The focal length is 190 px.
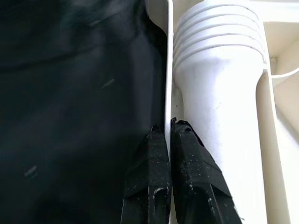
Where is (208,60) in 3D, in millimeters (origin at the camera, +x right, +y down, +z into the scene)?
(29, -26, 97)

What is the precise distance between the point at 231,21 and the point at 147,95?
0.201ft

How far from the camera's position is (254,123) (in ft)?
0.319

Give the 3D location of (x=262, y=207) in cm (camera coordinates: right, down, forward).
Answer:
(5.5, 4.7, 9.4)

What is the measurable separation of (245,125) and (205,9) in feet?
0.220

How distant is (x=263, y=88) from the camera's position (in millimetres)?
110

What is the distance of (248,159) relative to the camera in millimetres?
92

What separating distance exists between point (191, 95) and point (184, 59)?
2.0 centimetres

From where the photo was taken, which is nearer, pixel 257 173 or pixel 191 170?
pixel 191 170

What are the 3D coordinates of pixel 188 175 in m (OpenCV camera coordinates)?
(0.012, 0.021, 0.063)

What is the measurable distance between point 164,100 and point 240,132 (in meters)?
0.041

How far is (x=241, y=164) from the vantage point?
9.1cm

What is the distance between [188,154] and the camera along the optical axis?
0.233 feet

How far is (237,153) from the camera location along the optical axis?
9.2 cm

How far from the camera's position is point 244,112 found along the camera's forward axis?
9.5 cm

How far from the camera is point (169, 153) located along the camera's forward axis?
0.276 ft

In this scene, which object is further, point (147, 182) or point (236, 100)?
point (236, 100)

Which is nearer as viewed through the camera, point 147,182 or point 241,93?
point 147,182

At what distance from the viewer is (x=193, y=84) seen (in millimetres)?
101
